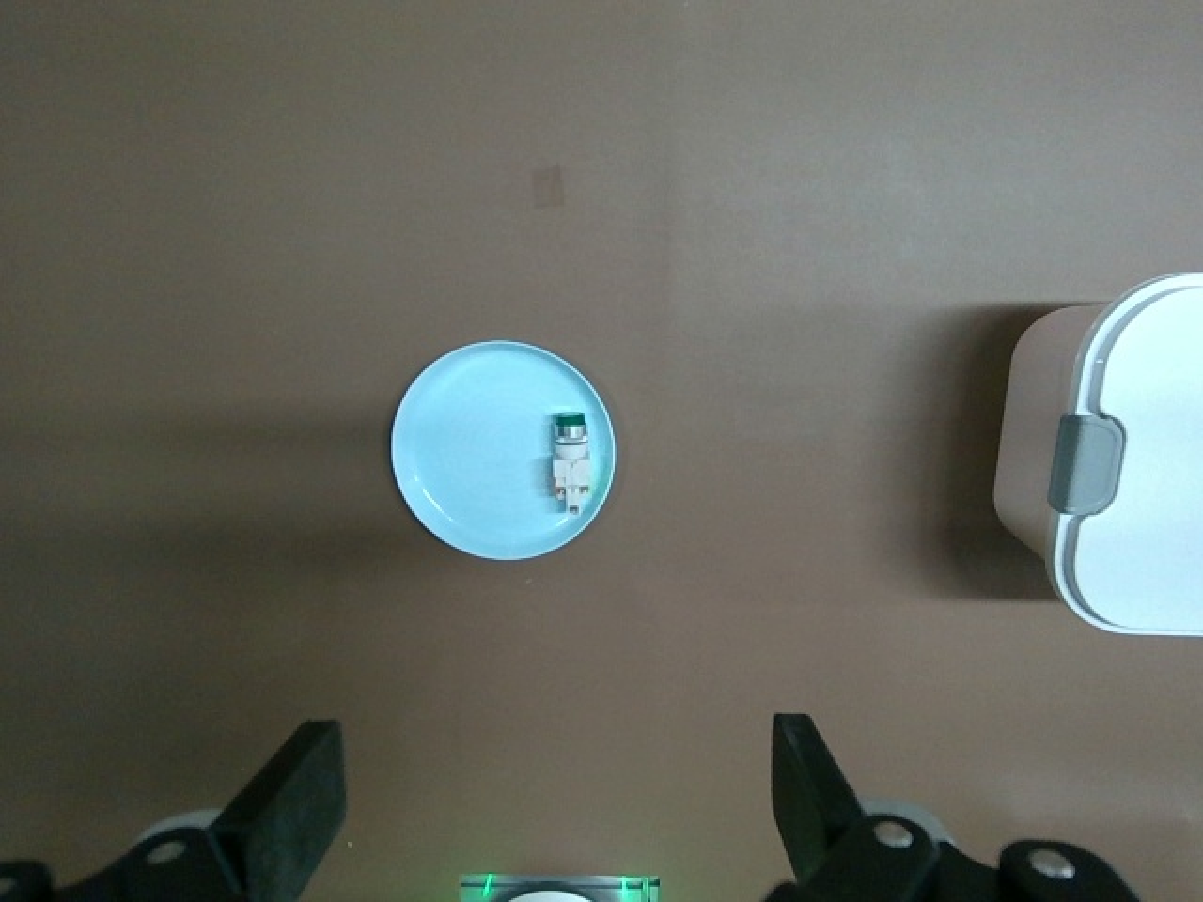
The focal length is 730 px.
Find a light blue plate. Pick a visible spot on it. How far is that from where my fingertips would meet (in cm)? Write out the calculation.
Where the fingertips would meet: pixel (562, 733), depth ≈ 16.4 cm
Light blue plate: pixel (474, 418), depth ≈ 60.7 cm
Ahead = object depth - fingertip depth = 60.7 - 16.4 = 44.3 cm
Right of the fingertips ≈ -10.1 cm
Down from the fingertips ≈ -9.6 cm
Straight-line distance = √(ahead² + right² + down²) = √(44.3² + (-10.1)² + (-9.6)²) = 46.4 cm
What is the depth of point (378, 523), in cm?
63.1
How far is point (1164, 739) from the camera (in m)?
0.671
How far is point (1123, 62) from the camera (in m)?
0.548
